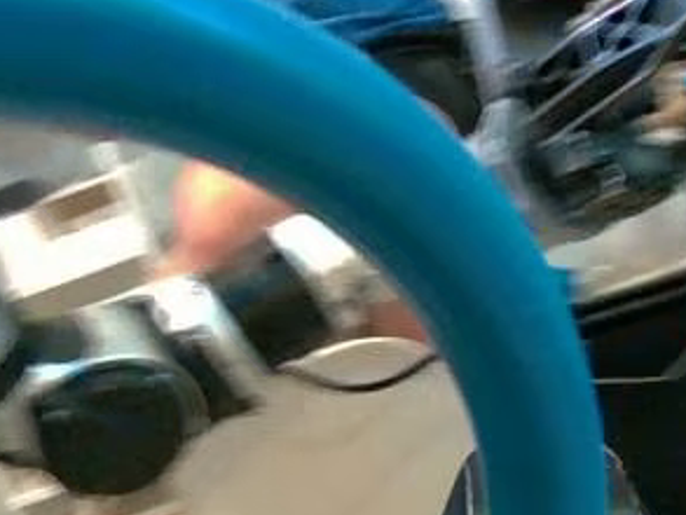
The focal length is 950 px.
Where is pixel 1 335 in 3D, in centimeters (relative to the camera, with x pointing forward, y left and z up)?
(39.0, 13.4, -3.2)

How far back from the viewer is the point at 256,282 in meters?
0.425

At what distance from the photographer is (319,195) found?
0.057m

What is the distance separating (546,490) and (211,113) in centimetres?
2.8

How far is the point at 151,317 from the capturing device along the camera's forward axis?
420 millimetres

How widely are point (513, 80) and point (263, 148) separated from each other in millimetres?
353

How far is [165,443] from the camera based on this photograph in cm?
40.9

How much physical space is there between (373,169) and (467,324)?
0.010 m

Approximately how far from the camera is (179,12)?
52 millimetres

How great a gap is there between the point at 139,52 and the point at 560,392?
3.0cm

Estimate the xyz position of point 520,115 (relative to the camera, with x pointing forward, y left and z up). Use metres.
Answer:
(0.377, -0.071, 0.056)

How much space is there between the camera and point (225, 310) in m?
0.424

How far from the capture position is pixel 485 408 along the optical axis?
0.177ft

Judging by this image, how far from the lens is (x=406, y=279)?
0.189ft

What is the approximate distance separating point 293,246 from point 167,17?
376mm

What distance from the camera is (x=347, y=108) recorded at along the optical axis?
54 millimetres

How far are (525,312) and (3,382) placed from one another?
369 millimetres

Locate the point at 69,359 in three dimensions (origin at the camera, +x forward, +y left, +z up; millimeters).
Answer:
(397, 110, -42)
